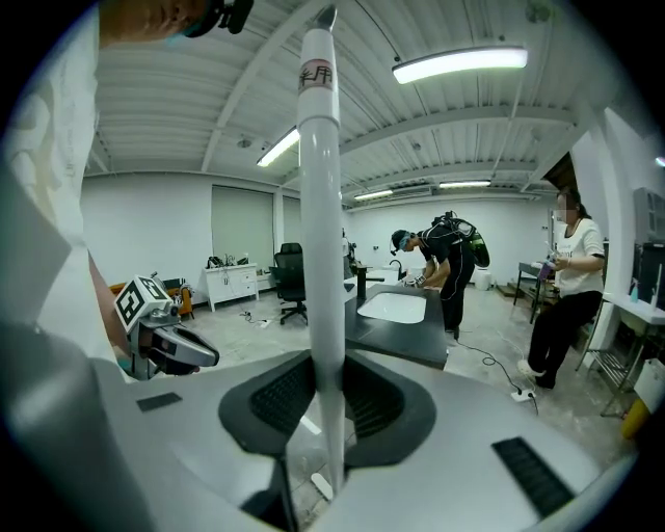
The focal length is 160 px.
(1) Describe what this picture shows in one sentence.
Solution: A wide-angle view from a gripper holding a pale pole shows a white-walled room with a person bending over a dark table, another person standing at the right, an office chair and a white cabinet.
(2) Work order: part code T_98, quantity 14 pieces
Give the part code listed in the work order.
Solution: The part code is T_98.
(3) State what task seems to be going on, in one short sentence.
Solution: The gripper seems to be holding or moving a long pale pole.
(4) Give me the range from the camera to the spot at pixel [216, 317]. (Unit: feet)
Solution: 7.2 ft
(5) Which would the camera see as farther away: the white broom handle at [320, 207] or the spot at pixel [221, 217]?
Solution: The spot at pixel [221, 217]
